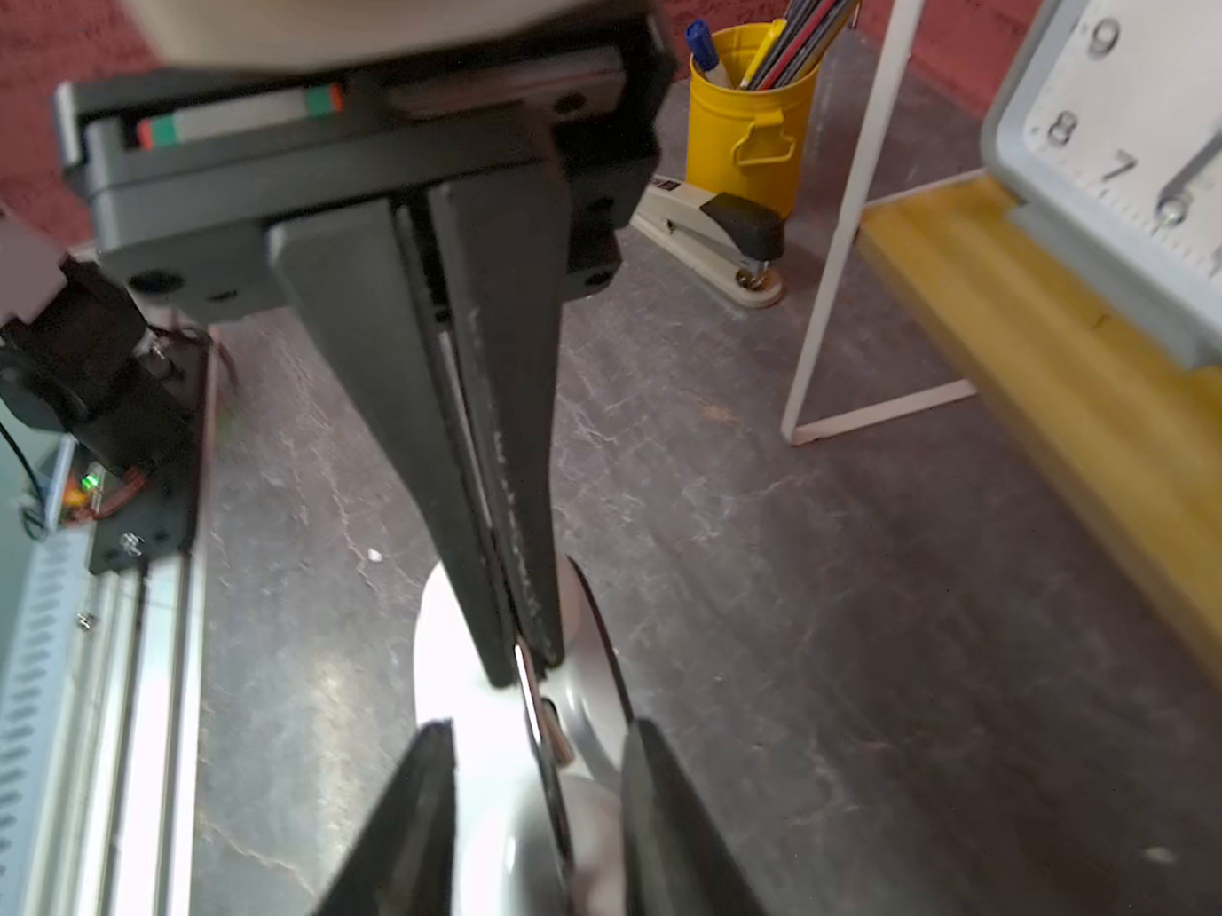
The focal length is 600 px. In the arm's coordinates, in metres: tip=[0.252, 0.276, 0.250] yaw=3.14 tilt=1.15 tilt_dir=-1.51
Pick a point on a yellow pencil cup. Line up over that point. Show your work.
Yellow pencil cup: at (746, 128)
Where the gripper would land: (548, 781)
Error right in the image ≈ 0.135 m
Error up in the image ≈ 0.401 m
Image right, in the arm's axes = (cos(yaw), sin(yaw)) = (cos(3.14), sin(3.14)) = (-1.000, 0.002)
Image up, in the arm's axes = (-sin(yaw), cos(yaw)) = (-0.002, -1.000)
Move = error right × image right + error up × image up = 0.135 × (-1.000, 0.002) + 0.401 × (-0.002, -1.000) = (-0.136, -0.401) m
Target = tip + move = (0.252, 0.276) + (-0.136, -0.401) = (0.116, -0.125) m
Distance to move = √((-0.136)² + (-0.401)²) = 0.423 m
Lined up before the move (within 0.02 m)? 0.423 ≥ 0.02, so no
